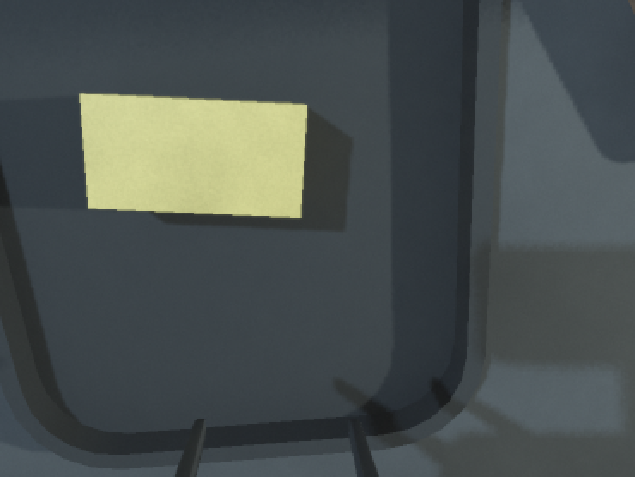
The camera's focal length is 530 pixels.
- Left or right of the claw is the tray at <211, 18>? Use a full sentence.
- With respect to the fingers, the tray at <211, 18> is located on the left.
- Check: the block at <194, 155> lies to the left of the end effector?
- Yep
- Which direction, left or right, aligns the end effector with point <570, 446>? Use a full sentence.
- To reach point <570, 446>, the hand has to go right.
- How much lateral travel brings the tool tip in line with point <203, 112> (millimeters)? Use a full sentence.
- Seen from the wrist camera, point <203, 112> is offset from the fingertips by 19 mm to the left.
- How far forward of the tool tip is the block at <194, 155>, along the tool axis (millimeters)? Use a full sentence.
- The fingertips would draw even with the block at <194, 155> after a forward move of 39 mm.
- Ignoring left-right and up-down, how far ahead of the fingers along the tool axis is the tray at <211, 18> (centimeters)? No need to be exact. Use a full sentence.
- Counting only the direction the gripper points, the tray at <211, 18> is ahead of the jaw tips by 7 cm.
